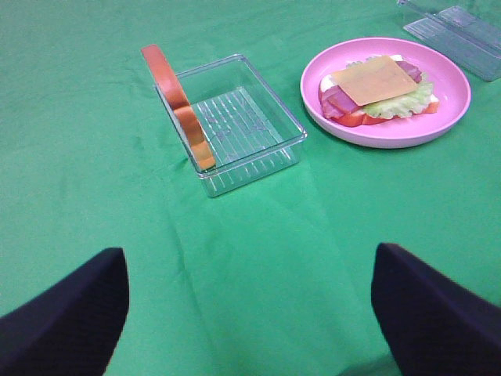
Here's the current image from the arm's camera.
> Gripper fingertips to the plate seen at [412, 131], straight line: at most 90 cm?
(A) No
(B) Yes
B
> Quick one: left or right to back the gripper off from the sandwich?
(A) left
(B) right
A
